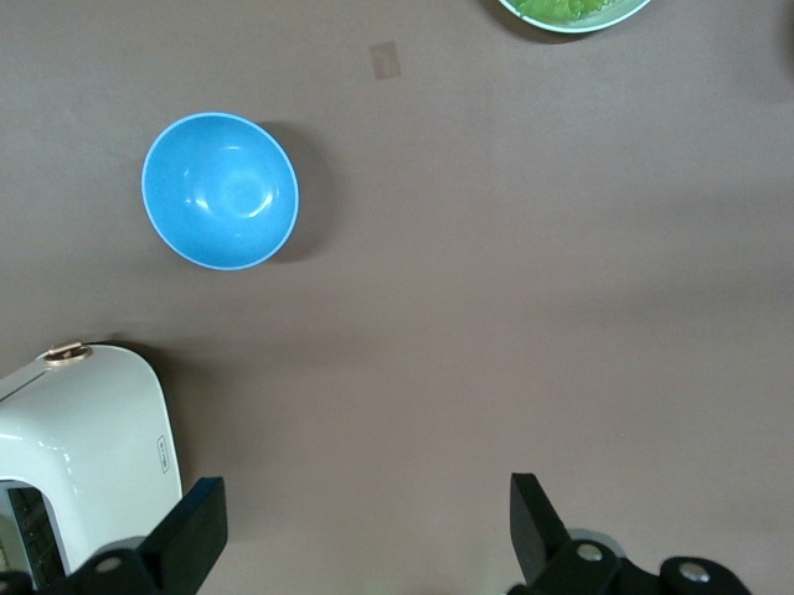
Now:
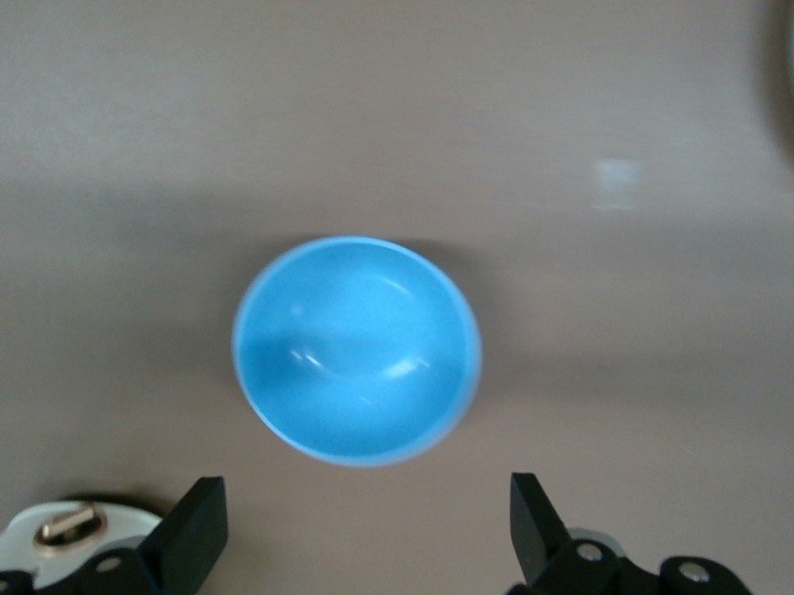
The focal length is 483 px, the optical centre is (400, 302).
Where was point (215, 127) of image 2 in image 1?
[105, 60]
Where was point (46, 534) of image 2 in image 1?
[51, 353]
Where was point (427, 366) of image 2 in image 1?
[277, 197]
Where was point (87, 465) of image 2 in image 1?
[74, 323]
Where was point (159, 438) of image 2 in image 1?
[118, 293]
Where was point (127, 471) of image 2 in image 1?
[102, 323]
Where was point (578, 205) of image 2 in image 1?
[360, 71]
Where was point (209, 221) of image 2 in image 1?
[117, 128]
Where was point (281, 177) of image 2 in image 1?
[157, 88]
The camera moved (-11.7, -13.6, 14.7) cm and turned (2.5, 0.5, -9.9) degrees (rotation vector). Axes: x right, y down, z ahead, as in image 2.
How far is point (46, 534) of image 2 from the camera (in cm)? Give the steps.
Match in image 1: (51, 353)
Lens distortion: small
Corrected for the turn = (51, 353) rotated by (-2.5, -0.5, 9.9) degrees = (38, 313)
Shift in y = 313 - 534 = -221 px
Pixels from centre = 313 - 302 = 11 px
Depth = (focal length * move down - pixels from centre * move ahead) / shift = (483 * (-13.6) - 11 * 14.7) / (-221) = (-6568.8 - 161.7) / (-221) = -6730.5 / (-221) = 30.5 cm
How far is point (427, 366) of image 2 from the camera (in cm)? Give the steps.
Match in image 1: (277, 197)
Lens distortion: small
Corrected for the turn = (277, 197) rotated by (-2.5, -0.5, 9.9) degrees = (292, 199)
Shift in y = 199 - 366 = -167 px
Pixels from centre = 199 - 302 = -103 px
Depth = (focal length * move down - pixels from centre * move ahead) / shift = (483 * (-13.6) - (-103) * 14.7) / (-167) = (-6568.8 - (-1514.1)) / (-167) = -5054.7 / (-167) = 30.3 cm
